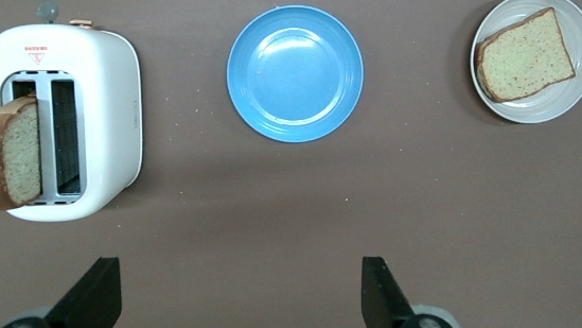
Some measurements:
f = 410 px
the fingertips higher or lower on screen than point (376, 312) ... higher
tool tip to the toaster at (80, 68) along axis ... 28.8 centimeters
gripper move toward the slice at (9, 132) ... 24.1 centimeters left, 2.2 centimeters up, 23.1 centimeters forward
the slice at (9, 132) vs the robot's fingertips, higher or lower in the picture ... higher
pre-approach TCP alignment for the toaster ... 19.5 centimeters left, 8.3 centimeters up
